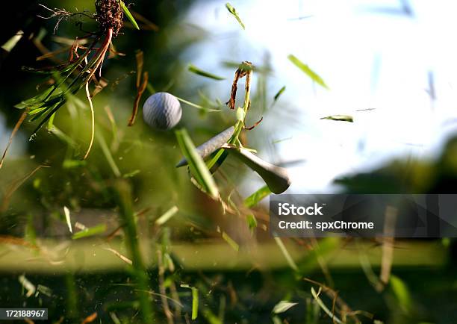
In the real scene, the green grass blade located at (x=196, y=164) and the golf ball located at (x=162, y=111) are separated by nine inches, point to point.
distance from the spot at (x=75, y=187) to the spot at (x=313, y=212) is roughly thirteen inches
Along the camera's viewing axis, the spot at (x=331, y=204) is twenty-seven inches out.
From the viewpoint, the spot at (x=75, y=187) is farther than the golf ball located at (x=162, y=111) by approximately six inches.
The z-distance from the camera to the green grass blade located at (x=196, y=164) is eighteen inches.
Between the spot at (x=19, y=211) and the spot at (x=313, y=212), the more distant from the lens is the spot at (x=19, y=211).
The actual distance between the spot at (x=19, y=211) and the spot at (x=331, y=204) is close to seventeen inches.
